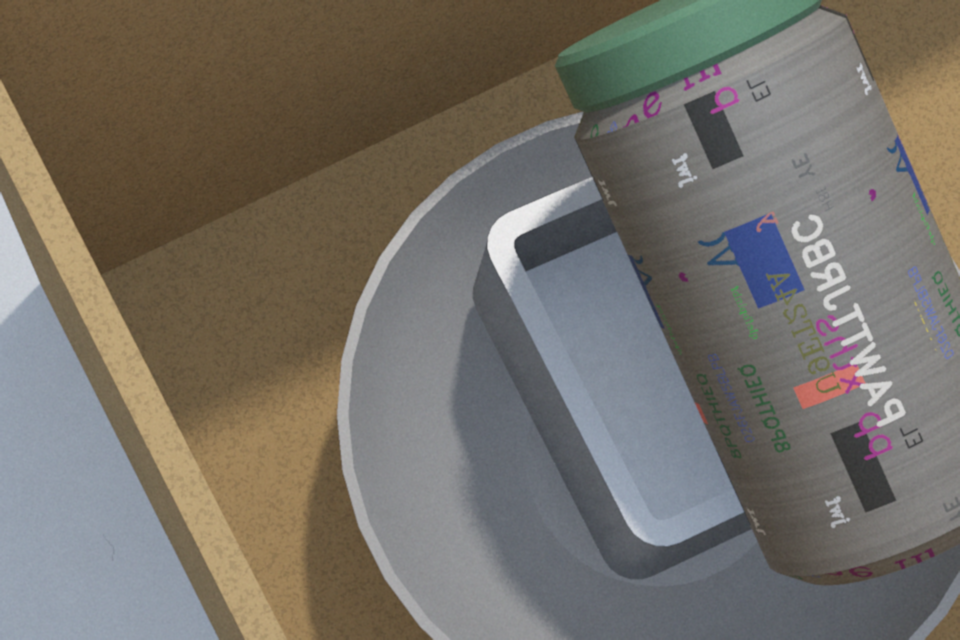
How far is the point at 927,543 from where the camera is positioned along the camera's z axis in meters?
0.579

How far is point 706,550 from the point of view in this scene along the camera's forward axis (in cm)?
67.9

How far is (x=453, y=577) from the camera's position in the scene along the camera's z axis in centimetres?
67.8

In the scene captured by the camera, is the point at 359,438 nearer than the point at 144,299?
Yes

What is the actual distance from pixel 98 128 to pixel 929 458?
9.18 inches

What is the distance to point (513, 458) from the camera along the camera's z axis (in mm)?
711

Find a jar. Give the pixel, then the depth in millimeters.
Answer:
(785,271), 568 millimeters

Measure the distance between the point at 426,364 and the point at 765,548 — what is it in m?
0.135

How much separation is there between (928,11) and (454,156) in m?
0.158

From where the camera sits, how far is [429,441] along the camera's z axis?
2.287 feet

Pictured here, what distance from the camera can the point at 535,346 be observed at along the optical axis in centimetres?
65.0

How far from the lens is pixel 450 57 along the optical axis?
717mm

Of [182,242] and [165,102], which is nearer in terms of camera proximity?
[165,102]

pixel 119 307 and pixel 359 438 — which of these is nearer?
pixel 359 438

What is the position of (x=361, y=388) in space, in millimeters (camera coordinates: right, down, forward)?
(-33, 19, 672)

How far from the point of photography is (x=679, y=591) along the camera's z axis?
2.294 feet

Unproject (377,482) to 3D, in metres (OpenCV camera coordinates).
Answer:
(-0.028, 0.045, 0.671)

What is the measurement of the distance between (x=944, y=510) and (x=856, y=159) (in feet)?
0.282
